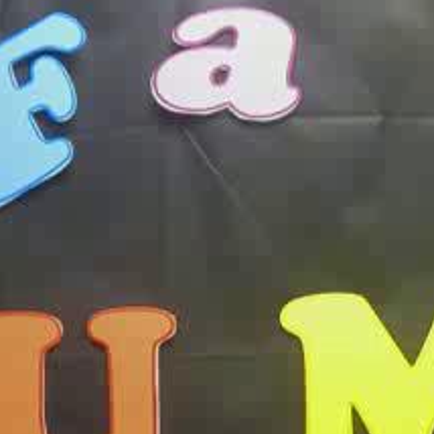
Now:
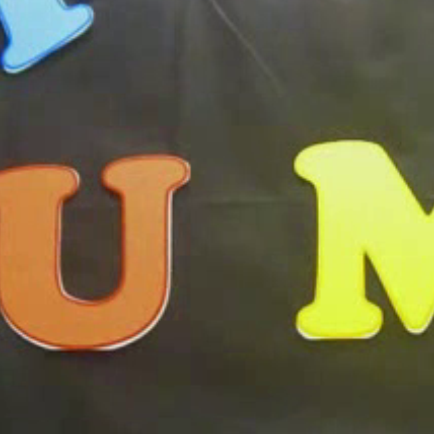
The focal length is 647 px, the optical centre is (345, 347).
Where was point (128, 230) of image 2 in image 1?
[115, 382]
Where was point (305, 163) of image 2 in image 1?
[290, 316]
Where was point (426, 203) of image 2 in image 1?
[410, 354]
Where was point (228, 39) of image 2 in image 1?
[209, 182]
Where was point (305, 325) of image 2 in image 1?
out of view
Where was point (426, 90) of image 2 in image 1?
[406, 235]
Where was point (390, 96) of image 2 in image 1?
[371, 242]
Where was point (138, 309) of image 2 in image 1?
out of view
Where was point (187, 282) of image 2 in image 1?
out of view
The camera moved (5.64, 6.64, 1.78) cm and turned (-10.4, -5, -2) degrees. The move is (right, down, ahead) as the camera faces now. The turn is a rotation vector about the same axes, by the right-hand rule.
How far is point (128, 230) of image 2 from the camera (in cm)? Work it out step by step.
In image 1: (115, 382)
Lens distortion: too large to triangulate
Estimated depth ≈ 80.3 cm
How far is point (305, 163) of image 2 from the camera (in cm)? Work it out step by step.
In image 1: (290, 316)
Lens distortion: too large to triangulate
Estimated depth ≈ 78.1 cm
